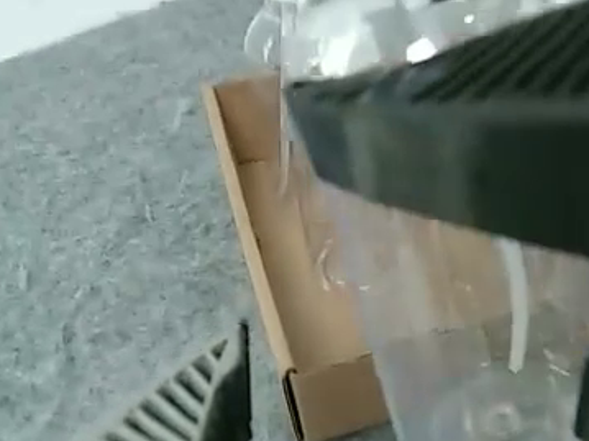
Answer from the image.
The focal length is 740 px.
point (430, 143) distance from lens: 6.5 centimeters.
point (210, 238) vs point (489, 94) depth delta: 28.3 centimeters.
spatial distance point (233, 271) to point (545, 156): 27.6 centimeters.
farthest of point (233, 271) and point (38, 46): Point (38, 46).
point (58, 364) distance from lens: 30.7 centimeters.
point (545, 156) camera depth: 5.5 centimeters.
point-to-point distance point (489, 94)–point (58, 364): 27.8 centimeters.
